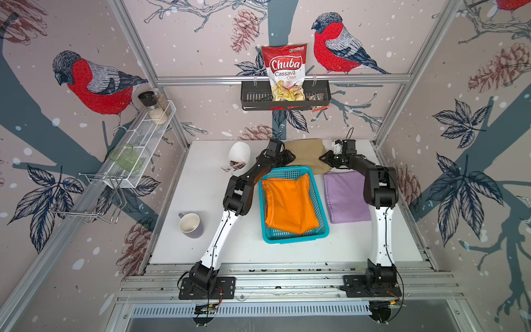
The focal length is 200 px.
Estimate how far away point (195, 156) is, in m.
1.21
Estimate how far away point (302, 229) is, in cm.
86.3
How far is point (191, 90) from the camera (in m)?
1.02
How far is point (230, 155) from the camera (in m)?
1.01
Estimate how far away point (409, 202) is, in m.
1.01
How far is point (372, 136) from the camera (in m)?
1.25
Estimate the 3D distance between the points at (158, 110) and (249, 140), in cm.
54.3
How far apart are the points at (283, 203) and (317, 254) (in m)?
0.25
